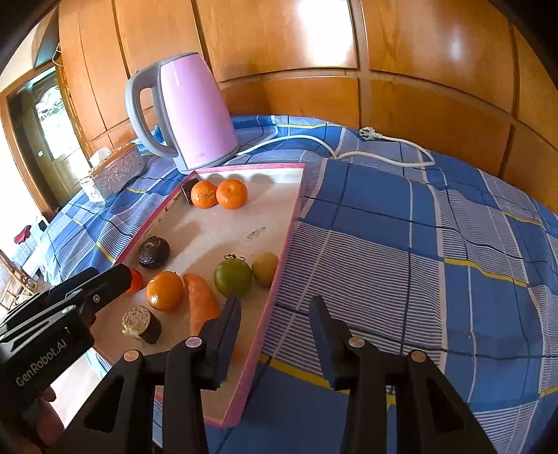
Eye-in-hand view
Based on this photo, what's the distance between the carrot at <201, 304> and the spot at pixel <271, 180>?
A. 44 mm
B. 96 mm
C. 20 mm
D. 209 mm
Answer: D
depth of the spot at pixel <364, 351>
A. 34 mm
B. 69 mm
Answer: B
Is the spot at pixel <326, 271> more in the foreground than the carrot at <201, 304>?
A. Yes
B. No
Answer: B
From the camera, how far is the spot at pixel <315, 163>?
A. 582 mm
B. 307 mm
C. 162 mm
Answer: B
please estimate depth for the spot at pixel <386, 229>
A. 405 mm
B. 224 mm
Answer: B
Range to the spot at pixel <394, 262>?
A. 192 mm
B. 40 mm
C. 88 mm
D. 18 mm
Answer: A
